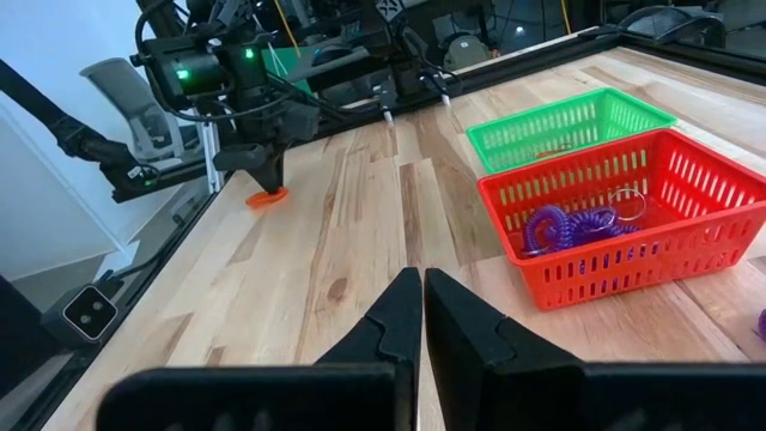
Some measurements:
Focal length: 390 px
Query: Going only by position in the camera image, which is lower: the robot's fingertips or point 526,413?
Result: point 526,413
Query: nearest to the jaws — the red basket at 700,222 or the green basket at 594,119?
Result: the red basket
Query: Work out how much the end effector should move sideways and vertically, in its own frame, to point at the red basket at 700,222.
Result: 0.169 m to the right / 0.024 m down
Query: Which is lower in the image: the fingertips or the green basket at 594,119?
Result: the fingertips
